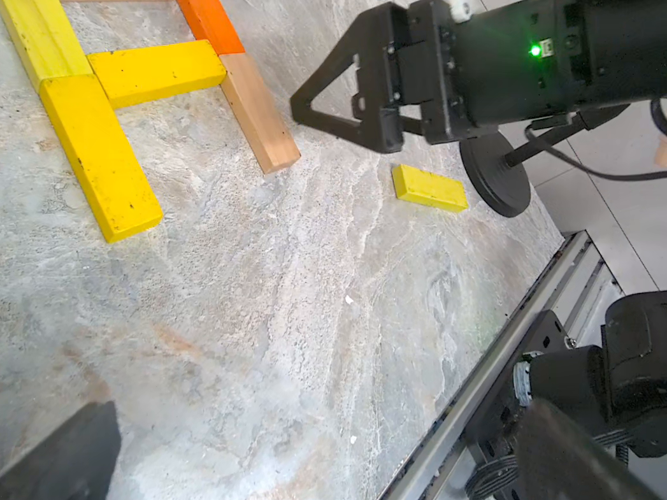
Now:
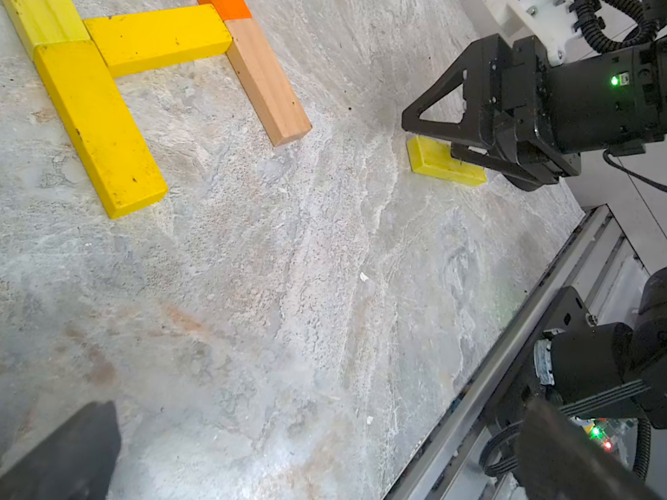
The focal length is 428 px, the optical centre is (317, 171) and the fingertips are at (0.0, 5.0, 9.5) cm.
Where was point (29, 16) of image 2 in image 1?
[36, 52]
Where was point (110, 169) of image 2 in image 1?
[109, 195]
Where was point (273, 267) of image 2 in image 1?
[262, 290]
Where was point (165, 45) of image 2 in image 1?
[163, 78]
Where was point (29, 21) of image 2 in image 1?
[36, 56]
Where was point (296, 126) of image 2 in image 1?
[285, 154]
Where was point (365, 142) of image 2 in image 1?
[352, 170]
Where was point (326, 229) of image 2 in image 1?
[313, 253]
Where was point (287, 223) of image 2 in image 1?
[276, 248]
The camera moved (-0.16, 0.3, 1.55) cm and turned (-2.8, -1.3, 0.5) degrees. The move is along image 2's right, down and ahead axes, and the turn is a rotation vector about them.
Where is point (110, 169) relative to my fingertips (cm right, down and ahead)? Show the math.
Match in image 1: (109, 195)
Lens distortion: small
With the camera's turn undone = (109, 195) rotated by (2.8, 1.3, -0.5) degrees = (121, 176)
Disparity in x = 121 - 110 = 11 px
Pixels from centre = 121 - 317 = -196 px
Depth = (focal length * move right - pixels from centre * move ahead) / disparity = (428 * (-0.16) - (-196) * 1.55) / 11 = (-68.48 - (-303.8)) / 11 = 235.32 / 11 = 21.4 cm
Right of the camera = (x - centre x) * depth / focal length = (110 - 317) * 21.4 / 428 = -10.3 cm
Down from the camera = (y - centre y) * depth / focal length = (169 - 171) * 21.4 / 428 = -0.1 cm
From the fingertips = (right, down, depth) - fingertips = (-10.3, -0.1, 21.4) - (0.0, 5.0, 9.5) = (-10.3, -5.1, 11.9) cm
Between the fingers? no
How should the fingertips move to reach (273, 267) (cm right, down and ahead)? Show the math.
Match in image 1: (262, 290)
Lens distortion: small
With the camera's turn undone = (262, 290) rotated by (2.8, 1.3, -0.5) degrees = (273, 268)
Disparity in y = 268 - 267 = 1 px, too small to triangulate
Depth: about 25.8 cm
Right of the camera: about -2.6 cm
Down from the camera: about 5.4 cm
From the fingertips = (right, down, depth) - fingertips = (-2.6, 5.4, 25.8) - (0.0, 5.0, 9.5) = (-2.6, 0.4, 16.3) cm
Between the fingers? no
